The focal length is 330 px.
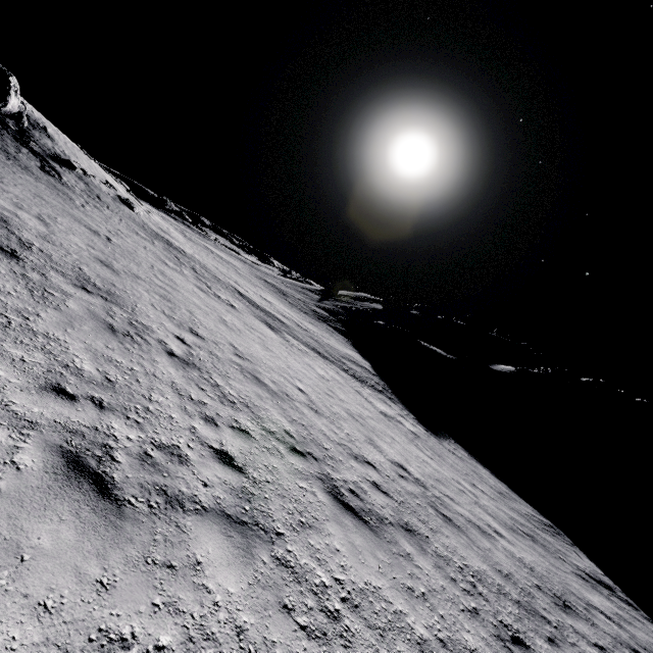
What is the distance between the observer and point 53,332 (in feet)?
16.7

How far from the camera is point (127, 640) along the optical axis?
7.67ft

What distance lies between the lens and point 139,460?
3.88m

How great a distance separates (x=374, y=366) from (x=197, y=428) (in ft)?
81.1

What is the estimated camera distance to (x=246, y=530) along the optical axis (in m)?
3.96

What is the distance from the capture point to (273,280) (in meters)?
53.3

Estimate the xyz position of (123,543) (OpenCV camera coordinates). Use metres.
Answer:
(-1.81, 1.94, 2.92)

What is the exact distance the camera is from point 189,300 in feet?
39.6

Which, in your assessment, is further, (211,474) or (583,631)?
(583,631)

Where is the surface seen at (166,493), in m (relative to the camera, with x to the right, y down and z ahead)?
(-1.81, 1.89, 3.71)

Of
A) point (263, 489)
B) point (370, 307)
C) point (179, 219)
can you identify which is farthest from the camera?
point (179, 219)

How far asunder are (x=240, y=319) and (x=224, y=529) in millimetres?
11569

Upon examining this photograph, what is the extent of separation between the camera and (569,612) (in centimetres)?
786

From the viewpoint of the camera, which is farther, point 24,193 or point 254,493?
point 24,193

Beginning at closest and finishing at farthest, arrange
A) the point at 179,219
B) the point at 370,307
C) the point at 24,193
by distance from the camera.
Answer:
1. the point at 24,193
2. the point at 370,307
3. the point at 179,219

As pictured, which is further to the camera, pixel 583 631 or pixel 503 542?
pixel 503 542

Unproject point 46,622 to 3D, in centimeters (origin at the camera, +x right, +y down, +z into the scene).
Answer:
(-185, 196, 216)

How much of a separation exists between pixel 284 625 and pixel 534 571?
9131mm

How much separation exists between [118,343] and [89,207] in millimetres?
13786

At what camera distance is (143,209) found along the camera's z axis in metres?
26.9

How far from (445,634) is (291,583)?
260 cm

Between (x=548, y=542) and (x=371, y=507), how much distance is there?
10590 millimetres

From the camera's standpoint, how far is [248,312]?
1783 centimetres
